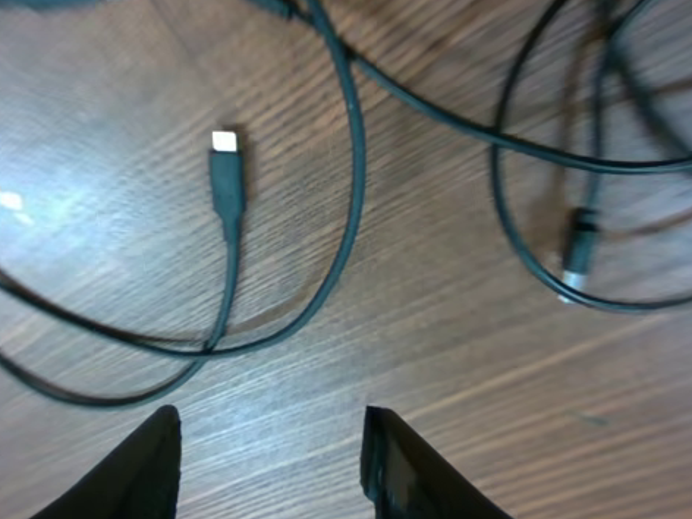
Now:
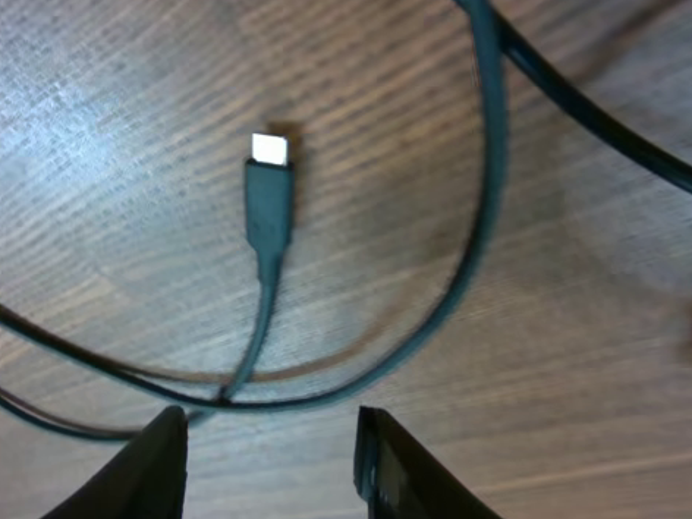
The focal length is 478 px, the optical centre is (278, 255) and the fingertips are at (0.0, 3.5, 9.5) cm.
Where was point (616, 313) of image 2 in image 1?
[478, 242]
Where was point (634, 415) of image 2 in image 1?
[513, 326]
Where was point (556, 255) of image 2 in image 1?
[428, 203]
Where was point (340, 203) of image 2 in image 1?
[277, 178]
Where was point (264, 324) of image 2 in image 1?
[232, 280]
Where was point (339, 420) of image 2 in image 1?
[298, 358]
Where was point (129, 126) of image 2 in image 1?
[128, 136]
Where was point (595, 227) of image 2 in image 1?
[449, 178]
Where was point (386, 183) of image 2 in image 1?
[306, 161]
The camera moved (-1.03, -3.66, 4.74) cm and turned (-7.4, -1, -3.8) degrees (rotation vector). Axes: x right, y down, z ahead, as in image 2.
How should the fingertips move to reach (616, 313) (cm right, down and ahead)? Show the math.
In image 1: (478, 242)
Lens distortion: small
Without the rotation = (478, 242) rotated by (7.4, 1, 3.8) degrees = (492, 193)
Disparity in x = 492 - 616 = -124 px
Pixels from centre = 492 - 278 = 214 px
Depth = (focal length × move right - pixels from centre × move ahead) / disparity = (478 × (-1.03) - 214 × 4.74) / (-124) = (-492.34 - 1014.36) / (-124) = -1506.7 / (-124) = 12.2 cm
Right of the camera = (x - centre x) × depth / focal length = (616 - 278) × 12.2 / 478 = 8.6 cm
Down from the camera = (y - centre y) × depth / focal length = (313 - 255) × 12.2 / 478 = 1.5 cm
From the fingertips = (right, down, depth) - fingertips = (8.6, 1.5, 12.2) - (0.0, 3.5, 9.5) = (8.6, -2.0, 2.7) cm
Would the fingertips close on that exact spot? no
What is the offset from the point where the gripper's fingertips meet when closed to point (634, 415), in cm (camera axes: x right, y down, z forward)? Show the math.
In image 1: (513, 326)
Lens distortion: small
Without the rotation = (513, 326) rotated by (7.4, 1, 3.8) degrees = (517, 280)
Disparity in y = 280 - 415 = -135 px
Pixels from centre = 280 - 255 = 25 px
Depth = (focal length × move down - pixels from centre × move ahead) / disparity = (478 × (-3.66) - 25 × 4.74) / (-135) = (-1749.48 - 118.5) / (-135) = -1867.98 / (-135) = 13.8 cm
Right of the camera ≈ 10.4 cm
Down from the camera ≈ 4.7 cm
From the fingertips = (right, down, depth) - fingertips = (10.4, 4.7, 13.8) - (0.0, 3.5, 9.5) = (10.4, 1.2, 4.3) cm
Would the fingertips close on that exact spot? no
